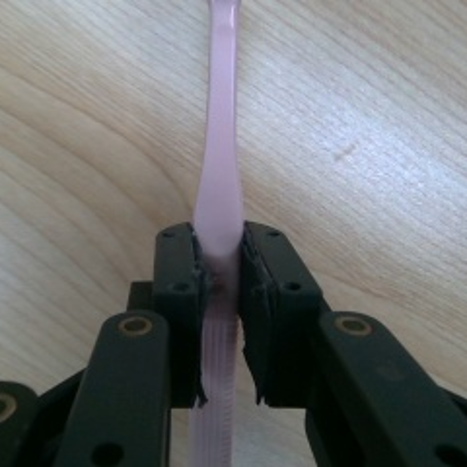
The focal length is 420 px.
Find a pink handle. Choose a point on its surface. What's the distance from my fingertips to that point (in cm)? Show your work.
Where the fingertips would meet: pixel (213, 257), depth ~ 11.2 cm
Pink handle: pixel (218, 209), depth ~ 9.6 cm
Forward = object depth - fingertip depth = 9.6 - 11.2 = -1.6 cm
Right of the fingertips ~ 0.0 cm
Down from the fingertips ~ -1.2 cm
Total distance = sqrt(forward**2 + right**2 + down**2) = sqrt((-1.6)**2 + 0.0**2 + (-1.2)**2) = 2.0 cm
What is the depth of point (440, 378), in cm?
13.6
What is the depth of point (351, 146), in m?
0.13
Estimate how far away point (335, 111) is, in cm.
13.0
